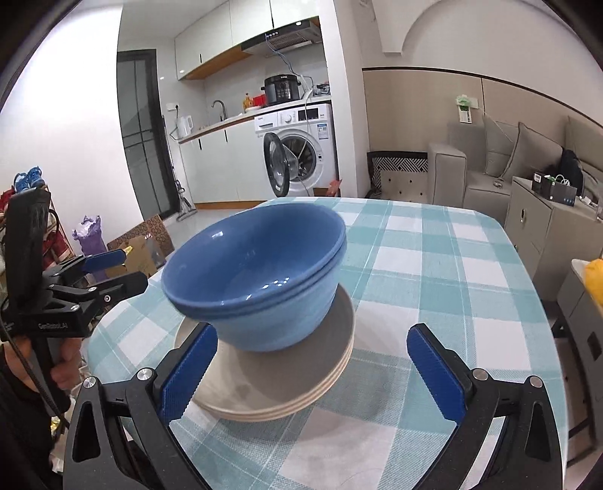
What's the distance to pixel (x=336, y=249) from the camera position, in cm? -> 15.8
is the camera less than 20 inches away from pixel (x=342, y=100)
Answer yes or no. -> No
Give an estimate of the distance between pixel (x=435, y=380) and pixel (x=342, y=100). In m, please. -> 1.619
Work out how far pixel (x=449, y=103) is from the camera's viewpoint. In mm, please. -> 1295
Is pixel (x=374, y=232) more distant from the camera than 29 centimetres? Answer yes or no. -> Yes
